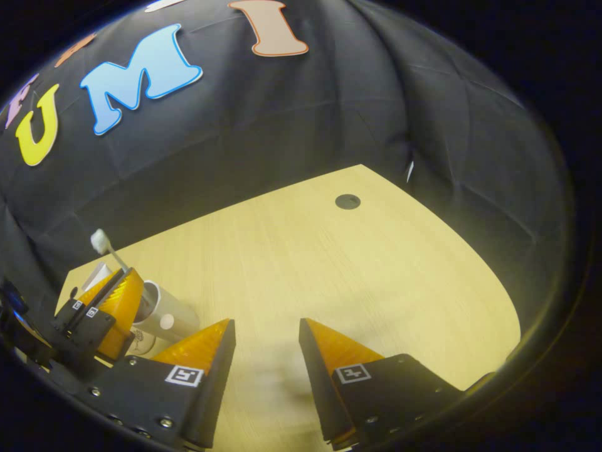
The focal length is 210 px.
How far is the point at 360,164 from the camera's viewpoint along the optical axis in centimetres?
57.5

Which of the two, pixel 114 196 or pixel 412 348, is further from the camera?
pixel 114 196

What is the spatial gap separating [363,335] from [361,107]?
60.0 centimetres

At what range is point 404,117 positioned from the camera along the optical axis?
0.508 meters

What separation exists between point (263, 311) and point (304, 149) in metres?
0.450

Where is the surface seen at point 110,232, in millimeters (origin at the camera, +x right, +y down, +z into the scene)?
(-625, 20, 441)

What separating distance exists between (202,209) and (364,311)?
1.595ft

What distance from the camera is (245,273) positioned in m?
0.302

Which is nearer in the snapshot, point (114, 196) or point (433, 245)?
point (433, 245)

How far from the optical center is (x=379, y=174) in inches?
24.04

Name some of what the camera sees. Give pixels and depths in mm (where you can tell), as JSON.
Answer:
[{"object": "pale wood-grain desktop", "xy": [340, 277], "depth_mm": 273}, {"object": "toothbrush", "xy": [104, 244]}]

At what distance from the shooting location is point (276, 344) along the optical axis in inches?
7.99

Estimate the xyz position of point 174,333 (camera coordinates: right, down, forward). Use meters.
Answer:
(-0.152, 0.156, 0.180)

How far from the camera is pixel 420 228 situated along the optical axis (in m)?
0.318

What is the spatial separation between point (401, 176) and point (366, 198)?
347mm

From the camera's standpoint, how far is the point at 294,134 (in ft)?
1.541

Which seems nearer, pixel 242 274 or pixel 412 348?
pixel 412 348

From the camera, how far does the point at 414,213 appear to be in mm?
350
